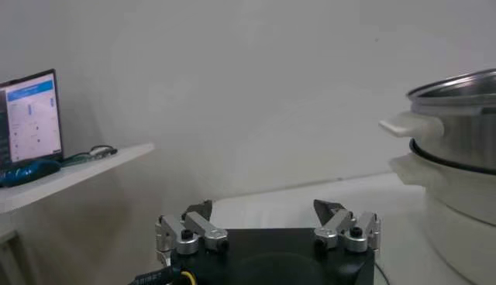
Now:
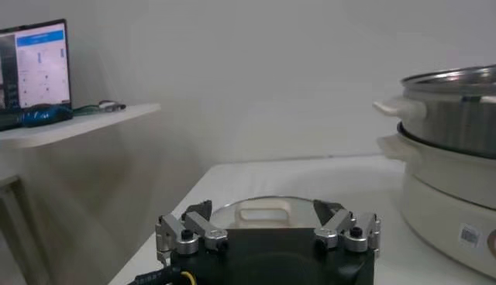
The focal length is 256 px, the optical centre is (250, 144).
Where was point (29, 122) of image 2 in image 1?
[10, 181]
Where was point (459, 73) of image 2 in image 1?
[469, 79]
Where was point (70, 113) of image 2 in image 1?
[56, 166]
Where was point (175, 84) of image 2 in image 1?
[169, 121]
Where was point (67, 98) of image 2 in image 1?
[58, 148]
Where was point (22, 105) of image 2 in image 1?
[13, 160]
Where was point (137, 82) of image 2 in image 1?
[130, 122]
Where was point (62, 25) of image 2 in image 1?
[51, 75]
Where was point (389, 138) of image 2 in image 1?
[403, 159]
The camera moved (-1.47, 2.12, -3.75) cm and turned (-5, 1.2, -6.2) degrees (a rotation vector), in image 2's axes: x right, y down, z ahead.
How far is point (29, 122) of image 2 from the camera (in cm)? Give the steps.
In image 1: (10, 181)
Lens distortion: small
With the camera's turn undone = (10, 181) rotated by (5, -1.2, 6.2) degrees = (-1, 132)
Shift in x = -1 − 29 = -30 px
Pixels from centre = -1 − 250 = -251 px
Depth = (focal length × move right − pixels from centre × move ahead) / shift = (256 × (-1.47) − (-251) × (-3.75)) / (-30) = (-376.32 − 941.25) / (-30) = -1317.57 / (-30) = 43.9 cm
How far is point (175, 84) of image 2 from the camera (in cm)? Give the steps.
In image 1: (169, 121)
Lens distortion: small
With the camera's turn undone = (169, 121) rotated by (5, -1.2, 6.2) degrees = (166, 89)
Shift in x = 166 − 175 = -9 px, too small to triangulate
Depth by eye ≈ 74.7 cm
